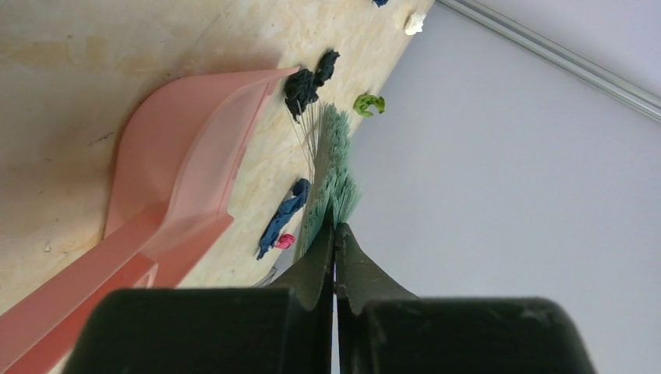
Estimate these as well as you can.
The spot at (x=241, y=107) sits 21.7 cm from the camera.
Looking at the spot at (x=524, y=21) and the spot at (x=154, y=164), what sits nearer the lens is the spot at (x=154, y=164).
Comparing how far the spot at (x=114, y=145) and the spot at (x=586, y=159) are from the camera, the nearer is the spot at (x=114, y=145).
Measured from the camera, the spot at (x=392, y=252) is 75.8 cm away.
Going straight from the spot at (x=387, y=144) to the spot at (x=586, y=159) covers 42.5 cm.
